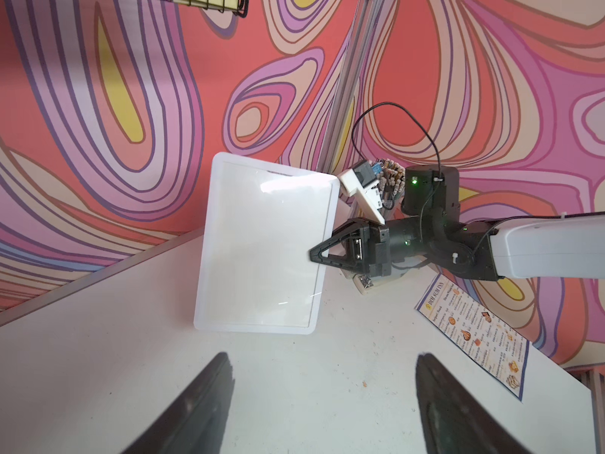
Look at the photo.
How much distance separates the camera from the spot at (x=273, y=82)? The camera is 49.0 centimeters from the spot at (x=273, y=82).
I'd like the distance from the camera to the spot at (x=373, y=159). Somewhere near 64.4 centimeters.
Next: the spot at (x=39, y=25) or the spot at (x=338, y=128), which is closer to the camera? That would be the spot at (x=39, y=25).
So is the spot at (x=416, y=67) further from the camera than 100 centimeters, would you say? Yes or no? no
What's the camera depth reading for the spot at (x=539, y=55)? Depth: 36.8 centimeters.
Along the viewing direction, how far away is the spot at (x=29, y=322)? The spot at (x=29, y=322) sits about 36.3 centimeters away.
